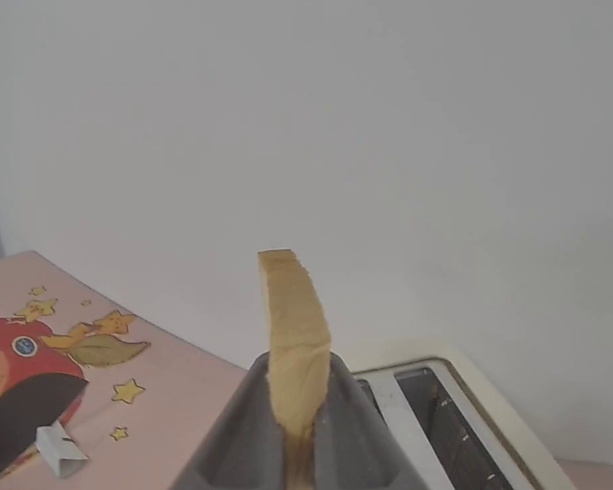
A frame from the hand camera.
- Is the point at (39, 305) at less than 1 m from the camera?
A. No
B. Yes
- B. Yes
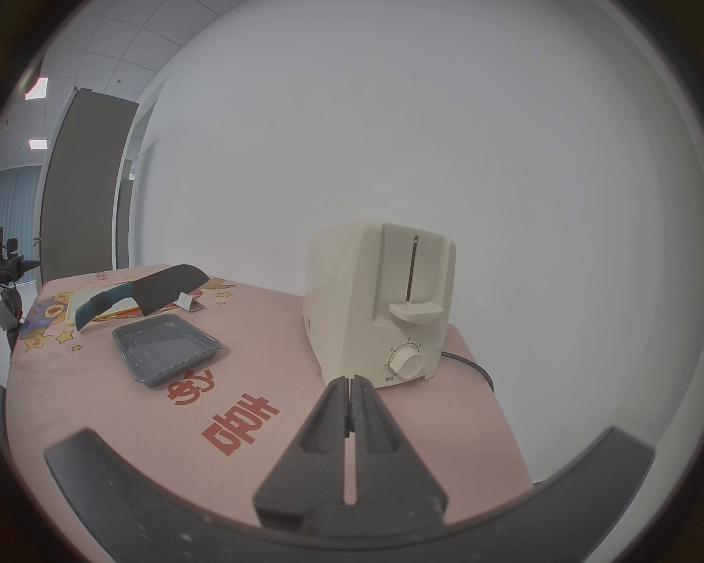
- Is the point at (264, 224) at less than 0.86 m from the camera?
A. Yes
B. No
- A. Yes
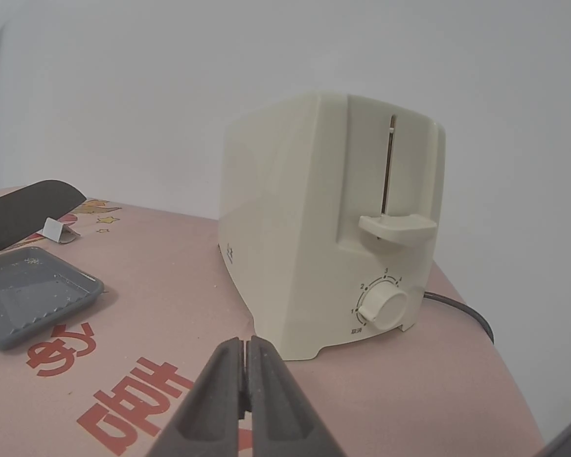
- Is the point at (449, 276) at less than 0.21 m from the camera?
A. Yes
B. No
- B. No
